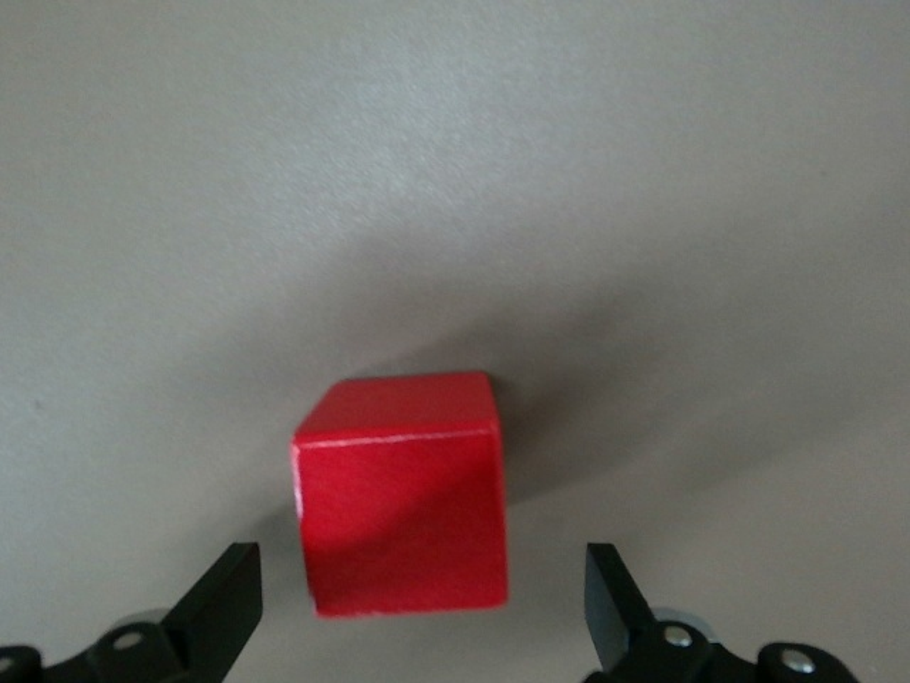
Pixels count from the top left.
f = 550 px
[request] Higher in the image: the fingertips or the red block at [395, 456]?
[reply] the red block at [395, 456]
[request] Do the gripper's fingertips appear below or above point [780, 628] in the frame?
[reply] above
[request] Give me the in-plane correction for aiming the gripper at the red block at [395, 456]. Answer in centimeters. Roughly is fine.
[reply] left by 0 / up by 4
